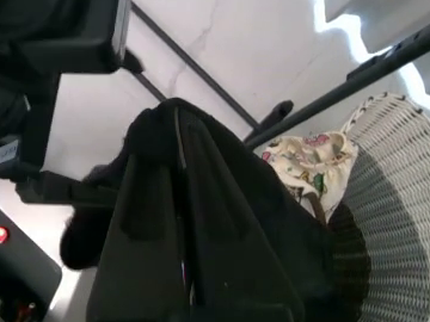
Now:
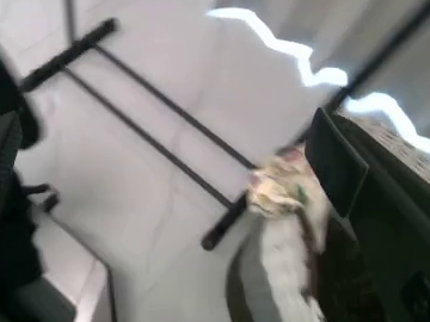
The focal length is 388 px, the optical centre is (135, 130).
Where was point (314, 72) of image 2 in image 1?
[331, 18]
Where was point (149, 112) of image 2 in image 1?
[147, 49]
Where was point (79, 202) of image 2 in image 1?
[66, 144]
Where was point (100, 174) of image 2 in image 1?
[90, 116]
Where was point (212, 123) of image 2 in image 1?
[213, 66]
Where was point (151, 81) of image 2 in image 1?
[151, 13]
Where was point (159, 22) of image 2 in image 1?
out of view
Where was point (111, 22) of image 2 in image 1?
out of view
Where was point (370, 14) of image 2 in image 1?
out of view
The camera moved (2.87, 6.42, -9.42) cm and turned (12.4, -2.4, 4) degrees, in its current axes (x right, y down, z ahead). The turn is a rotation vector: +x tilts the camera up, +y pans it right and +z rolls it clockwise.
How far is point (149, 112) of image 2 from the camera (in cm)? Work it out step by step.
Match in image 1: (147, 49)
Lens distortion: small
With the camera's turn undone = (147, 49) rotated by (-12.4, 2.4, -4) degrees = (160, 133)
Parallax in y = 133 − 112 = 21 px
Pixels from centre = 133 − 130 = 3 px
Depth = (focal length × move down − pixels from centre × move ahead) / parallax = (388 × 6.42 − 3 × (-9.42)) / 21 = (2490.96 − (-28.26)) / 21 = 2519.22 / 21 = 120.0 cm
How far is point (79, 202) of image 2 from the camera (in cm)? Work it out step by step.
Match in image 1: (66, 144)
Lens distortion: small
With the camera's turn undone = (66, 144) rotated by (-12.4, 2.4, -4) degrees = (85, 234)
Parallax in y = 234 − 202 = 32 px
Pixels from centre = 234 − 130 = 104 px
Depth = (focal length × move down − pixels from centre × move ahead) / parallax = (388 × 6.42 − 104 × (-9.42)) / 32 = (2490.96 − (-979.68)) / 32 = 3470.64 / 32 = 108.5 cm
